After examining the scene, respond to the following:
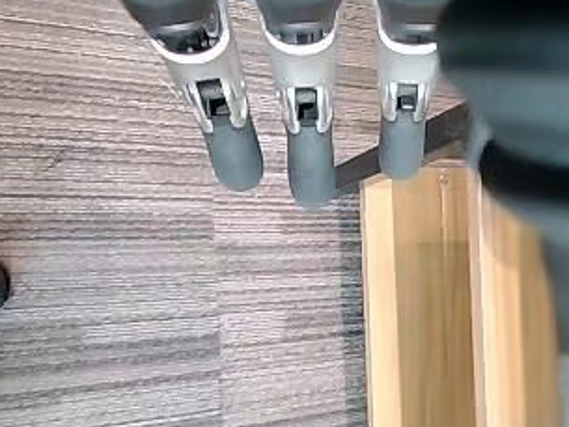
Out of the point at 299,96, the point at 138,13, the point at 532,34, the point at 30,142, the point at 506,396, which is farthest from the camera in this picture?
the point at 30,142

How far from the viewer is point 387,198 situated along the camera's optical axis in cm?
52.0

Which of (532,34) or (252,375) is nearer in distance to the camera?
(532,34)

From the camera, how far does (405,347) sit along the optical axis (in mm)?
514

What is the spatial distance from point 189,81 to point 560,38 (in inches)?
4.01

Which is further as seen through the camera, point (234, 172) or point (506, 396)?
point (506, 396)

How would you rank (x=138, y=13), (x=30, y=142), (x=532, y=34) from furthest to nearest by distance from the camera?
1. (x=30, y=142)
2. (x=138, y=13)
3. (x=532, y=34)

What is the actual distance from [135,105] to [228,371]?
27.2cm

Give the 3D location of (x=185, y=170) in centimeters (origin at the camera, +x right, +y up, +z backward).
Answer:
(-9.5, 4.1, -56.5)

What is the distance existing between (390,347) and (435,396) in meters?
0.068

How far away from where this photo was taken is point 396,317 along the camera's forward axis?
514 mm

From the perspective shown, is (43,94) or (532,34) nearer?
(532,34)

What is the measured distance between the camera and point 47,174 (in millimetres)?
526

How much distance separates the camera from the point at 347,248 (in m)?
0.616

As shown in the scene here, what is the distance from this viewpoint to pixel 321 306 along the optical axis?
1.967 feet

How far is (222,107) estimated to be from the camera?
0.149 meters

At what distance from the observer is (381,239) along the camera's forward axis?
518 millimetres

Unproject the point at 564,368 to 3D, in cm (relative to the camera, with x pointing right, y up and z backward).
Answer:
(3.7, -2.0, -6.9)

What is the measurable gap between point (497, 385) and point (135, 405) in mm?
343

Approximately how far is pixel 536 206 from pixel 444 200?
19.46 inches

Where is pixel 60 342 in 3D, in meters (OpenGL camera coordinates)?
(-0.200, -0.116, -0.514)

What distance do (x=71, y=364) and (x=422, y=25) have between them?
19.34 inches

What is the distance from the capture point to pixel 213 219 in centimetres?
56.9
